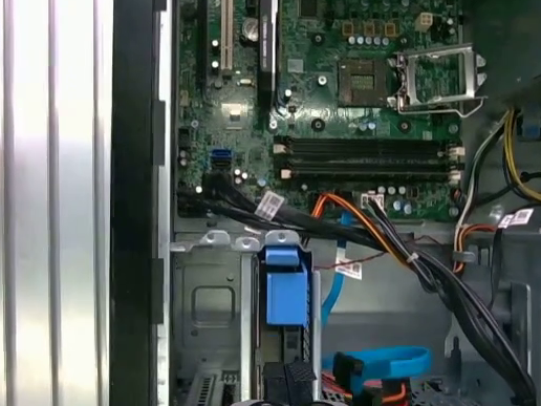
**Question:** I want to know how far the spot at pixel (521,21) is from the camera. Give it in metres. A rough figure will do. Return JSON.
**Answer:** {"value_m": 0.31}

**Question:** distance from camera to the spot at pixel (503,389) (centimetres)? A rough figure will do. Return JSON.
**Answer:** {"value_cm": 30}

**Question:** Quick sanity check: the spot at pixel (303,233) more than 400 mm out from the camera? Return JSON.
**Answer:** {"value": false}

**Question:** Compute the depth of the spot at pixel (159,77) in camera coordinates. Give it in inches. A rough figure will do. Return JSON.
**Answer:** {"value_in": 8}

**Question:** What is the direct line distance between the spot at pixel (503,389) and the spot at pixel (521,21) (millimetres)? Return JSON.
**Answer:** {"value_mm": 268}

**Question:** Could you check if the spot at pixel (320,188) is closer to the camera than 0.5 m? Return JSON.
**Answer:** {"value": true}

